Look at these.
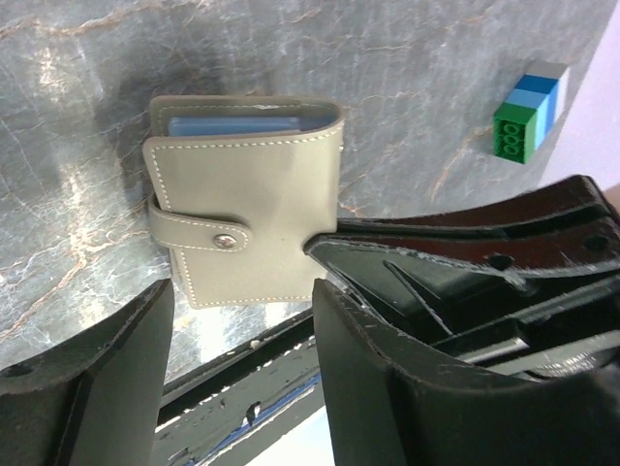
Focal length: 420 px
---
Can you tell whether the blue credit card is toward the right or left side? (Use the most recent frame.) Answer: left
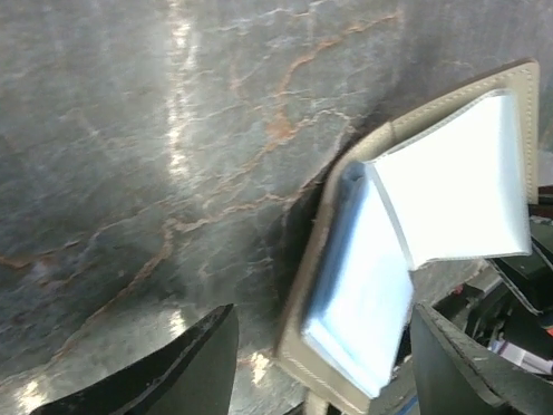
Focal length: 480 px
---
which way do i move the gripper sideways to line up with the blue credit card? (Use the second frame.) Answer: right
